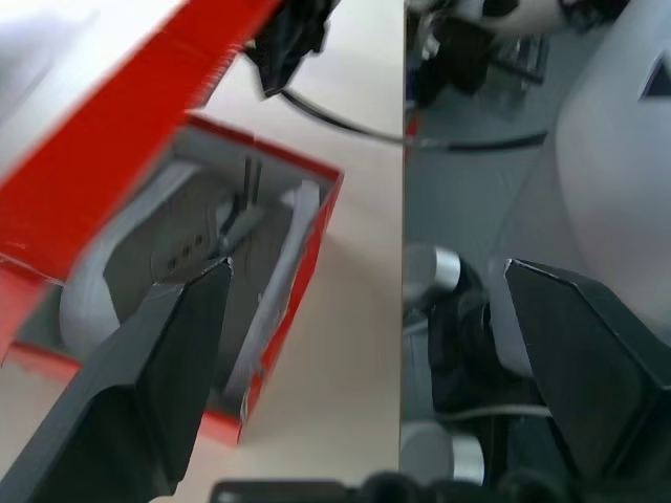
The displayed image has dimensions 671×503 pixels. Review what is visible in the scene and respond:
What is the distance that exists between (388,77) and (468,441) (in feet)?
1.404

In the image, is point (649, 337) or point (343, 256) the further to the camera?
point (343, 256)

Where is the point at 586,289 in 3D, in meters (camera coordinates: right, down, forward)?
(0.047, 0.007, 0.077)

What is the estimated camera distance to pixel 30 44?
386 mm

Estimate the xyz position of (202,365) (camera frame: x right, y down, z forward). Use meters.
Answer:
(-0.026, 0.022, 0.081)

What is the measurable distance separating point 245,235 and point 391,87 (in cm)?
29.9

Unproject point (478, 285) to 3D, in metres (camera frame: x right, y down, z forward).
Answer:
(0.180, 0.041, 0.521)

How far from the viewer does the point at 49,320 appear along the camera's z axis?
247 mm

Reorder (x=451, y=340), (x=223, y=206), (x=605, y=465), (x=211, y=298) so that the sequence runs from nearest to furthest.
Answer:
(x=605, y=465), (x=211, y=298), (x=223, y=206), (x=451, y=340)

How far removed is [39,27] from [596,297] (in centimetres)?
52.1

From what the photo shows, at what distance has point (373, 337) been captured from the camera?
12.96 inches

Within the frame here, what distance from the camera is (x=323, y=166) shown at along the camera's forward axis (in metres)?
0.314

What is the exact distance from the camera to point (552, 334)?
0.082m

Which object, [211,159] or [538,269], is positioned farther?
[211,159]

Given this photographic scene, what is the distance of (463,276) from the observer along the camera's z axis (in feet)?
1.704

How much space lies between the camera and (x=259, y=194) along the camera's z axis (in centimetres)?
35.5

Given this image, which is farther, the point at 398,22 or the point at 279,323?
the point at 398,22

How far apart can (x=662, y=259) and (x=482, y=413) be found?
28.2cm

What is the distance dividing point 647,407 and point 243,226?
11.97 inches

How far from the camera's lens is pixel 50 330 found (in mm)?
247

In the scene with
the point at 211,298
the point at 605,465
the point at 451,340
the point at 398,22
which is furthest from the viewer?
the point at 398,22

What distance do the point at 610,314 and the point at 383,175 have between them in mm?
366

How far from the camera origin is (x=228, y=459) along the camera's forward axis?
0.860 feet
